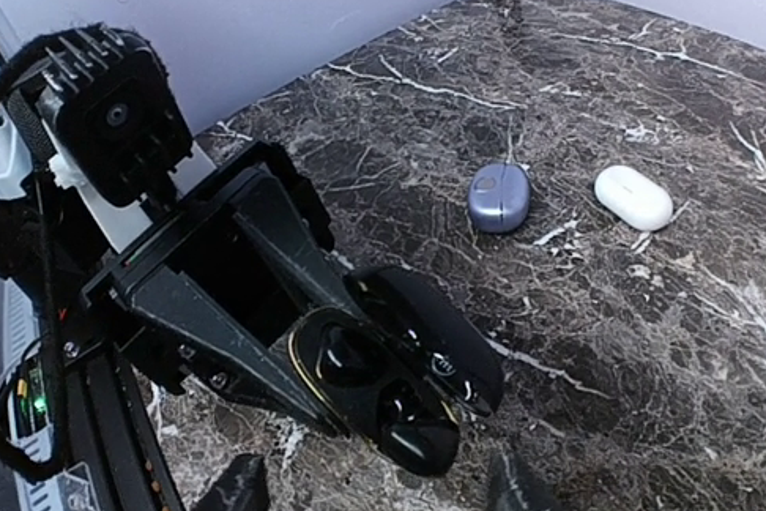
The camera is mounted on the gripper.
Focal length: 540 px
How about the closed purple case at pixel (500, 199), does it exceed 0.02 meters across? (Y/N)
Y.

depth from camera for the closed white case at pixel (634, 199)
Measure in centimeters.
About 36 centimeters.

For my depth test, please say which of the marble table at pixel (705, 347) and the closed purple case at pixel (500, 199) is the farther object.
The closed purple case.

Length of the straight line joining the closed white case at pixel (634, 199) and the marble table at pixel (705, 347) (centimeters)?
About 12 centimeters.

